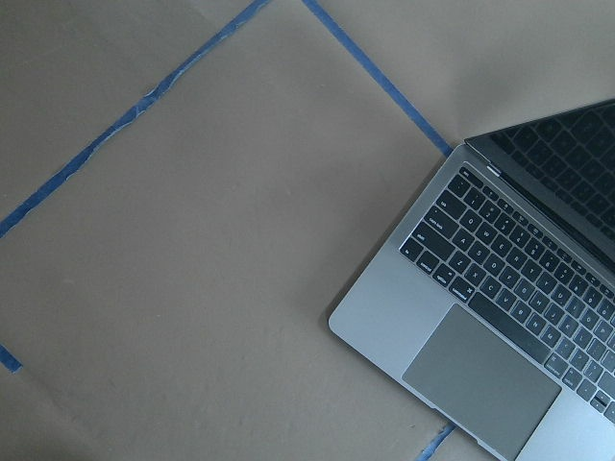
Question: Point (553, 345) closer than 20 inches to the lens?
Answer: yes

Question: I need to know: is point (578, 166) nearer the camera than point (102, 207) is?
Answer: yes

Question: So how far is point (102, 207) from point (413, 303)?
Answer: approx. 11.2 inches

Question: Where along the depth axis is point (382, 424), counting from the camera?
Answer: approx. 15.8 inches

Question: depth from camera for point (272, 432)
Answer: approx. 15.3 inches

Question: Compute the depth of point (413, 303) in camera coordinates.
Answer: approx. 16.0 inches

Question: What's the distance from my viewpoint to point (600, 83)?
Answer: approx. 17.6 inches

